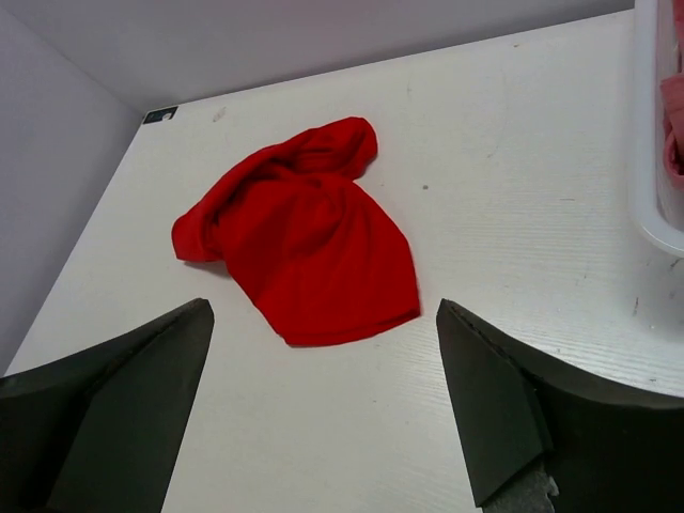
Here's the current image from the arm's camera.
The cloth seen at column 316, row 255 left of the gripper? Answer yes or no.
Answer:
Yes.
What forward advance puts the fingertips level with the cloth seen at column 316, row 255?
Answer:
0.233 m.
